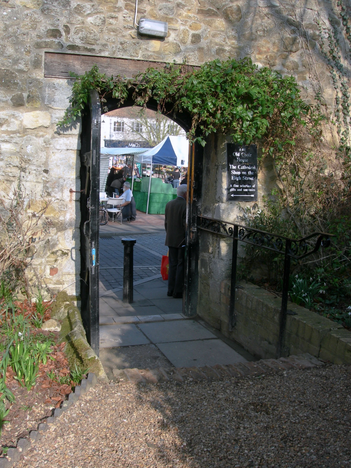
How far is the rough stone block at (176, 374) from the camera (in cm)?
329.3
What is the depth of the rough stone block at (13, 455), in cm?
221.3
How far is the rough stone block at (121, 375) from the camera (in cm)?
327.1
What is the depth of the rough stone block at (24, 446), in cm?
229.3
